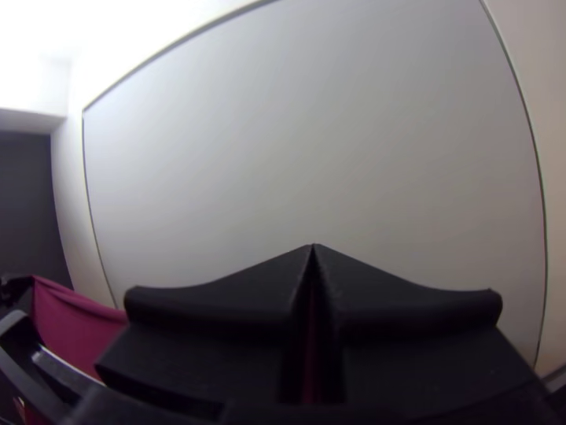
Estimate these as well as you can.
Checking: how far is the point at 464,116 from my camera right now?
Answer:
59.6 cm
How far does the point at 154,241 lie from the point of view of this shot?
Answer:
98.5 cm
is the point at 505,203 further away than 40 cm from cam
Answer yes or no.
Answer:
Yes
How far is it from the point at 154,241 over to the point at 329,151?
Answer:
74.8 cm
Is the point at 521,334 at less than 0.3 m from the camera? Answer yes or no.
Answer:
No
